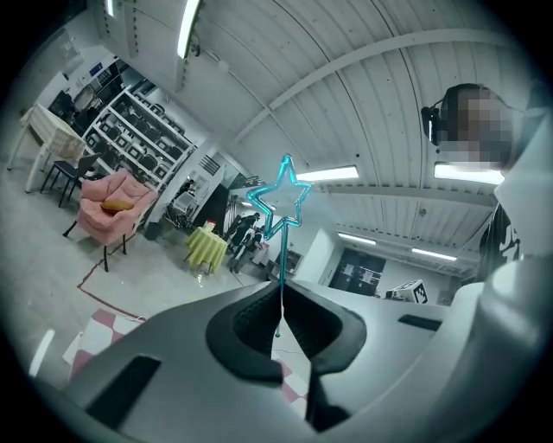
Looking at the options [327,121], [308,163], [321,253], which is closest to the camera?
[327,121]

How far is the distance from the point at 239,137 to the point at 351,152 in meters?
2.206

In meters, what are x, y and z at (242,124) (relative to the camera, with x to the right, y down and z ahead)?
(-0.735, -1.979, 2.329)

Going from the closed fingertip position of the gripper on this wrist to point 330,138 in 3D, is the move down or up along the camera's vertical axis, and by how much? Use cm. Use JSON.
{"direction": "up", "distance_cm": 128.9}

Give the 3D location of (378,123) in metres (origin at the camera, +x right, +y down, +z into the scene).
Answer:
(1.218, -1.155, 1.126)

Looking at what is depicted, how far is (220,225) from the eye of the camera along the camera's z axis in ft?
19.804

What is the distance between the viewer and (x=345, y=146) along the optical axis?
1.716 metres

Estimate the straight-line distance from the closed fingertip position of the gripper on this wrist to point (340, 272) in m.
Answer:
5.951

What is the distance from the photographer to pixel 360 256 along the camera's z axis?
477.4 cm

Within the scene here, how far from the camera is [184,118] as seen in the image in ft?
15.043

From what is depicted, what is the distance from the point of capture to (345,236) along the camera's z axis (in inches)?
148.40

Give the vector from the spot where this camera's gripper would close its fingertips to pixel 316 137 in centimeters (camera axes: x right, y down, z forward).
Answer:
(61.2, -136.0, 173.2)

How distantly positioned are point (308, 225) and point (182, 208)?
367.8 cm

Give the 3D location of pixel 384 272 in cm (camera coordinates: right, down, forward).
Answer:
(403.6, 203.1, 391.2)

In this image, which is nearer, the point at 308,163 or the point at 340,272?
the point at 308,163

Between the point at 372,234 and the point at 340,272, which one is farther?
the point at 340,272

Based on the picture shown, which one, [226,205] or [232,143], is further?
[226,205]

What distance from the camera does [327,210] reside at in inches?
150.42

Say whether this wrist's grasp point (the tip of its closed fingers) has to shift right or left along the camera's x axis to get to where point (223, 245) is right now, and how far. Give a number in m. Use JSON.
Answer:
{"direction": "left", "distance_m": 0.895}

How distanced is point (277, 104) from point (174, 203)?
2989mm

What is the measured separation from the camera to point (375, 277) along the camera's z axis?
13.347 feet

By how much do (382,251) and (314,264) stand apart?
2.638 m

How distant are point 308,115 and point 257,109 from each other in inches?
37.04

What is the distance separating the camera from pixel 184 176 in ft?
7.726

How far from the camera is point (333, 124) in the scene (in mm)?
1496

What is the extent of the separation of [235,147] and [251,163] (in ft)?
1.934

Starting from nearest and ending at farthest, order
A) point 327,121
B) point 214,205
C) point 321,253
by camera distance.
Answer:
point 327,121 < point 321,253 < point 214,205
